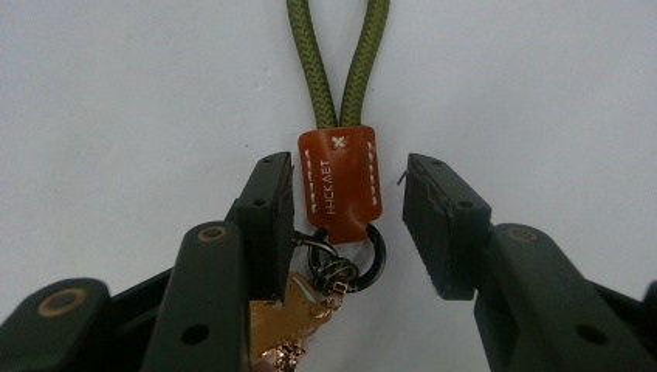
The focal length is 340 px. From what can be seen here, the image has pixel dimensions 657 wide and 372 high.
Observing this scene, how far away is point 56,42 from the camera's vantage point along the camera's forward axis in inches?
4.26

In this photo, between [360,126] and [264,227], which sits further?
[360,126]

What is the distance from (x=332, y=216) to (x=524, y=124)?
0.258ft

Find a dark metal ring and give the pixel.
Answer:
[378,256]

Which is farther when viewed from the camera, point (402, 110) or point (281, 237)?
point (402, 110)

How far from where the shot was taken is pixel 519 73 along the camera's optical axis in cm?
12.0

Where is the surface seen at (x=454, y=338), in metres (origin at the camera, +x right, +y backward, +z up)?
(0.051, -0.135, -0.062)

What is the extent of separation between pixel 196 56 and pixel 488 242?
10.4 cm

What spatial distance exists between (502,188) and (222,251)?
10.6cm

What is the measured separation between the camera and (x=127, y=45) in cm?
11.0

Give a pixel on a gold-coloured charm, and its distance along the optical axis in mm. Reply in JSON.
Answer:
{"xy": [299, 318], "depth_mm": 120}

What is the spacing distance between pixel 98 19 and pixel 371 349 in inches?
5.99

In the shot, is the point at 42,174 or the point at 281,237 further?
the point at 42,174

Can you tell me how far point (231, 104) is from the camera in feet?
0.377

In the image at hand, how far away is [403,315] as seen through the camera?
13.2 centimetres

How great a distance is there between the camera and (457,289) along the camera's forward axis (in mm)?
78

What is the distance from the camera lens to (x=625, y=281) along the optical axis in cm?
13.7

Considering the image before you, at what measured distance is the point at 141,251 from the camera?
0.121 m

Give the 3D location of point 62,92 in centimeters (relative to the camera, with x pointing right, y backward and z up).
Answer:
(-8.8, -11.1, 3.1)
